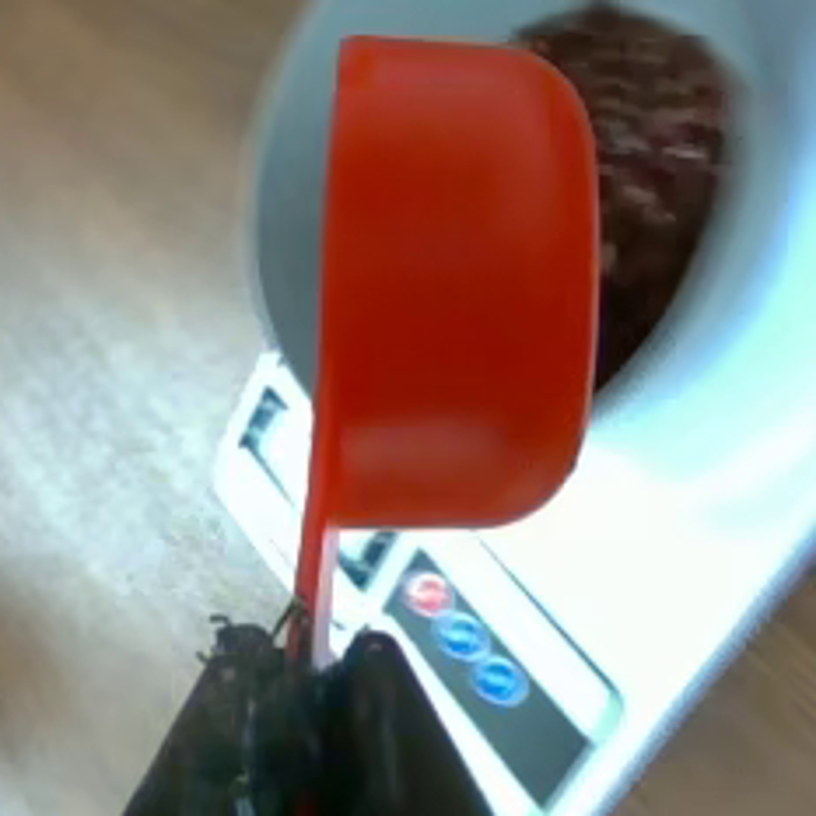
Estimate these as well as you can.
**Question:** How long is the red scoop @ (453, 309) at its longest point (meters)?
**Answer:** Estimated 0.048 meters.

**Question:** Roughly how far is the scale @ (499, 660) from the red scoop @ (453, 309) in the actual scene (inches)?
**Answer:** It comes to 7.9 inches.

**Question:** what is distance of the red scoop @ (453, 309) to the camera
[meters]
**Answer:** Around 0.101 meters.

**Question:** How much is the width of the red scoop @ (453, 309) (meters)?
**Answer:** I'd put it at 0.026 meters.

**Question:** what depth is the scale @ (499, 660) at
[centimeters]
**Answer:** The scale @ (499, 660) sits about 27.7 centimeters away.

